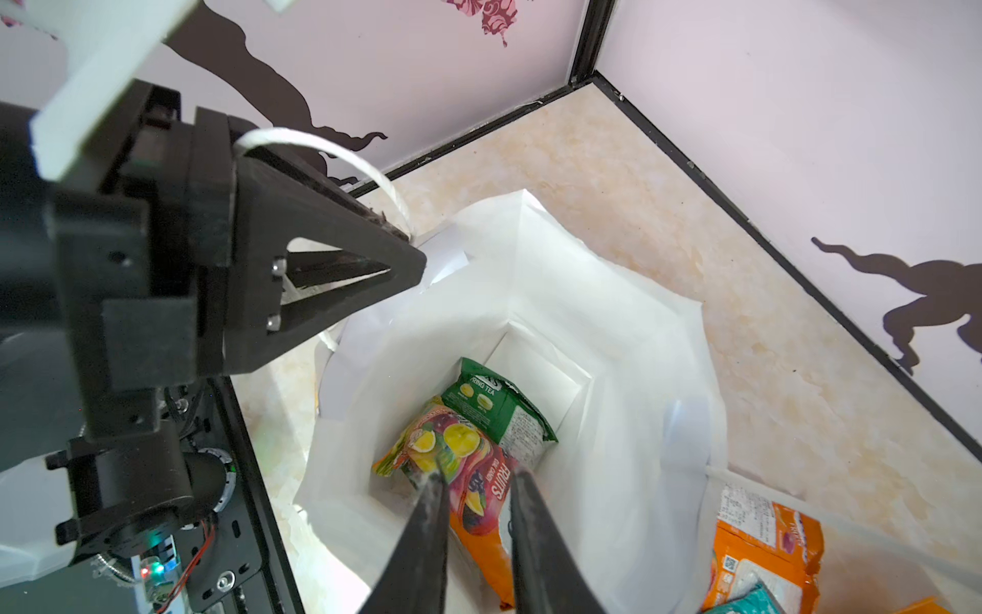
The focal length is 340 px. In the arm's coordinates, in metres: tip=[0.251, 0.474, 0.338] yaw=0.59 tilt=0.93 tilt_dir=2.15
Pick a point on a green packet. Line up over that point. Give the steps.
Green packet: pixel (494, 405)
Spot straight below the gripper: (468, 480)
Gap right in the picture ≈ 0.028 m
Gap up in the picture ≈ 0.067 m
Picture right, in the arm's axes = (cos(yaw), sin(yaw)) = (cos(0.59), sin(0.59)) = (0.831, 0.556)
Picture up, in the arm's axes = (-sin(yaw), cos(yaw)) = (-0.556, 0.831)
Move = gap right × picture right + gap up × picture up = 0.028 × (0.831, 0.556) + 0.067 × (-0.556, 0.831) = (-0.014, 0.071) m
Goal = tip + move = (0.251, 0.474) + (-0.014, 0.071) = (0.237, 0.545) m
Distance to move = √((-0.014)² + 0.071²) = 0.072 m
Lined up to begin with (within 0.02 m)? 0.072 ≥ 0.02, so no
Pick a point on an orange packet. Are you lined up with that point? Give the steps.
Orange packet: pixel (479, 515)
Spot straight below the gripper: (468, 480)
Gap right in the picture ≈ 0.008 m
Gap up in the picture ≈ -0.021 m
Picture right, in the arm's axes = (cos(yaw), sin(yaw)) = (cos(0.59), sin(0.59)) = (0.831, 0.556)
Picture up, in the arm's axes = (-sin(yaw), cos(yaw)) = (-0.556, 0.831)
Move = gap right × picture right + gap up × picture up = 0.008 × (0.831, 0.556) + (-0.021) × (-0.556, 0.831) = (0.018, -0.013) m
Goal = tip + move = (0.251, 0.474) + (0.018, -0.013) = (0.269, 0.461) m
Distance to move = √(0.018² + (-0.013)²) = 0.022 m
Lined up (within 0.02 m)? 0.022 ≥ 0.02, so no
